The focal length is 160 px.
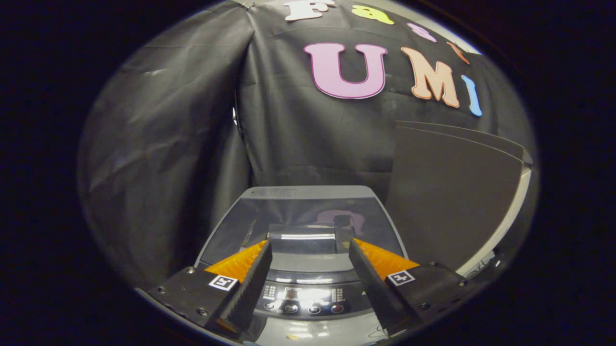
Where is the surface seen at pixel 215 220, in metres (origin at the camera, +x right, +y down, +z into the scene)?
(-0.304, 0.150, 0.413)

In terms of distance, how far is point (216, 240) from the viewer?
0.764 feet

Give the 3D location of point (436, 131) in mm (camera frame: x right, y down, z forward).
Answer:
(186, -81, 170)

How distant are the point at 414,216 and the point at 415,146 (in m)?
0.159

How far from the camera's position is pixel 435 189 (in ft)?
0.643

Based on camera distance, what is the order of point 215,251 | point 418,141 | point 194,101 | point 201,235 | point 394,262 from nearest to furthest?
point 394,262 → point 215,251 → point 418,141 → point 194,101 → point 201,235

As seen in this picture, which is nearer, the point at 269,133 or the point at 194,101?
the point at 194,101

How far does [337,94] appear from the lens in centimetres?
48.7

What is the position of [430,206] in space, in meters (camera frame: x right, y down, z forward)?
(0.201, 0.053, 0.208)

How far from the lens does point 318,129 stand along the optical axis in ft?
1.834

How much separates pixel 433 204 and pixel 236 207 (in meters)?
0.403

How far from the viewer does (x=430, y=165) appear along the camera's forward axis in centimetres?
20.4

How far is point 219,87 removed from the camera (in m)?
0.334

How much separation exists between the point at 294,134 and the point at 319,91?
21.0cm

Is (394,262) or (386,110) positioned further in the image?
(386,110)

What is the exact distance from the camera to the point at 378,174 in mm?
618

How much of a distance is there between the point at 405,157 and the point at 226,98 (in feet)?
1.815

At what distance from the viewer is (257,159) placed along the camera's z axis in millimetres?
572

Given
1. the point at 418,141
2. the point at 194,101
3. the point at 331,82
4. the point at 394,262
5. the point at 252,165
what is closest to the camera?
the point at 394,262

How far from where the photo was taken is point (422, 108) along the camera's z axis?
45.4 cm

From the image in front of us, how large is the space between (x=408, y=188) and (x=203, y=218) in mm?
534

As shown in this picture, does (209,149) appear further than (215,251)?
Yes

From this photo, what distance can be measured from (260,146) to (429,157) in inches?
20.67
